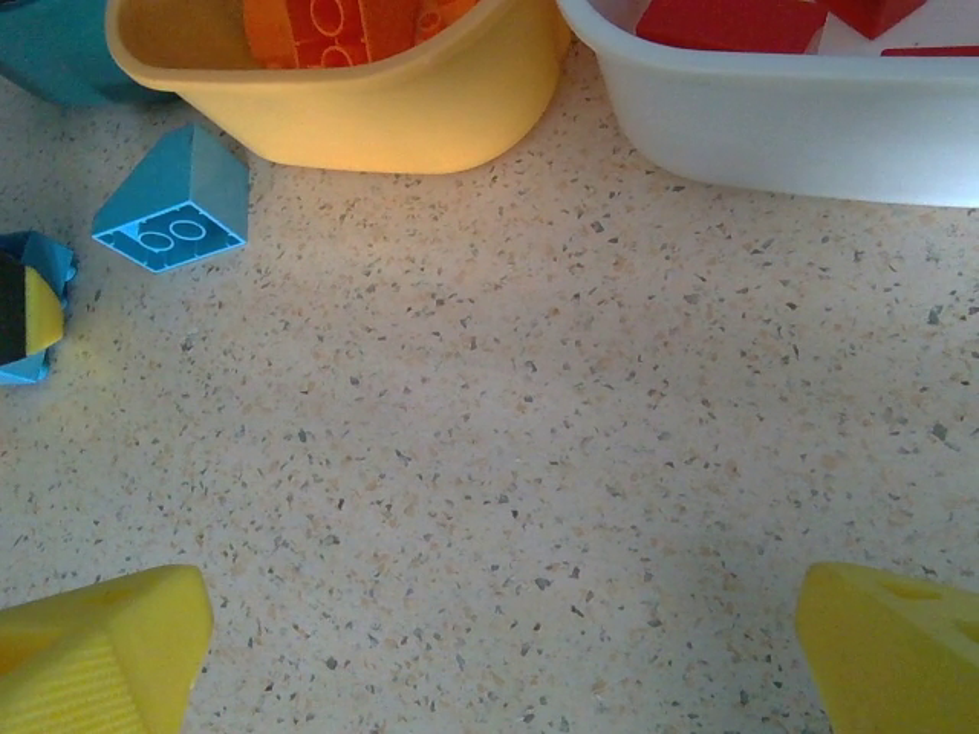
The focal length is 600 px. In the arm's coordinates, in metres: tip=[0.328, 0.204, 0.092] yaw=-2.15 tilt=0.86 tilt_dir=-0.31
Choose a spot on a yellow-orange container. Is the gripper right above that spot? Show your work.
Yellow-orange container: pixel (450, 103)
Spot straight below the gripper: (587, 595)
Offset right in the picture ≈ -0.024 m
Offset up in the picture ≈ 0.137 m
Picture right, in the arm's axes = (cos(yaw), sin(yaw)) = (cos(-2.15), sin(-2.15)) = (-0.547, -0.837)
Picture up, in the arm's axes = (-sin(yaw), cos(yaw)) = (0.837, -0.547)
Move = offset right · picture right + offset up · picture up = -0.024 · (-0.547, -0.837) + 0.137 · (0.837, -0.547) = (0.128, -0.055) m
Target = tip + move = (0.328, 0.204) + (0.128, -0.055) = (0.456, 0.149) m
Length of the move = √(0.128² + (-0.055)²) = 0.139 m
Lined up (within 0.02 m)? 0.139 ≥ 0.02, so no
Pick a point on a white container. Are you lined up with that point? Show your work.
White container: pixel (872, 129)
Spot straight below the gripper: (587, 595)
Offset right in the picture ≈ 0.079 m
Offset up in the picture ≈ 0.097 m
Picture right, in the arm's axes = (cos(yaw), sin(yaw)) = (cos(-2.15), sin(-2.15)) = (-0.547, -0.837)
Picture up, in the arm's axes = (-sin(yaw), cos(yaw)) = (0.837, -0.547)
Move = offset right · picture right + offset up · picture up = 0.079 · (-0.547, -0.837) + 0.097 · (0.837, -0.547) = (0.038, -0.119) m
Target = tip + move = (0.328, 0.204) + (0.038, -0.119) = (0.366, 0.085) m
Length of the move = √(0.038² + (-0.119)²) = 0.125 m
Lined up (within 0.02 m)? 0.125 ≥ 0.02, so no
